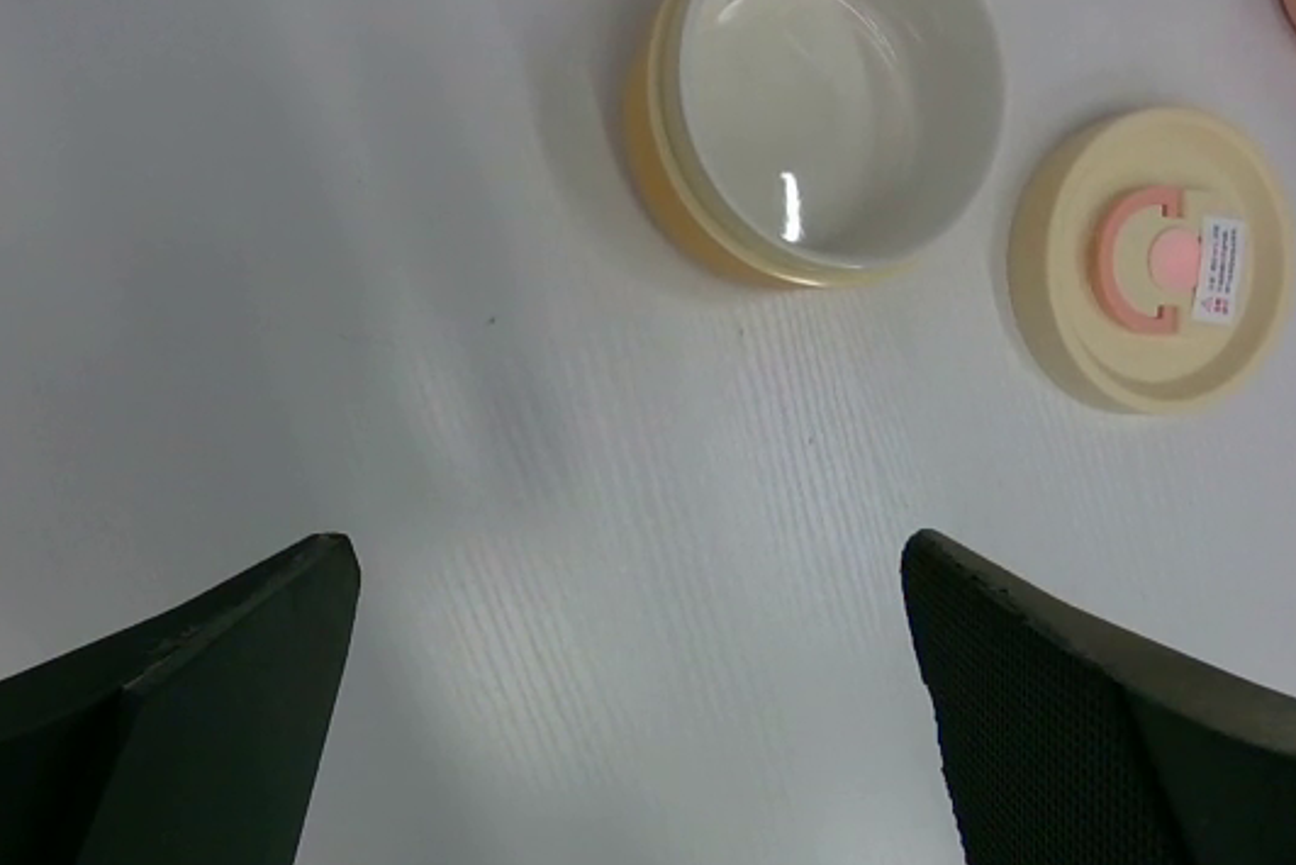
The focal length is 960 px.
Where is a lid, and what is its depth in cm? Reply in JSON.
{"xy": [1151, 252], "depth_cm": 35.0}
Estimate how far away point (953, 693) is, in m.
0.127
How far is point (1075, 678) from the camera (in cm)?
9.2
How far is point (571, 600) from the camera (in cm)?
31.7
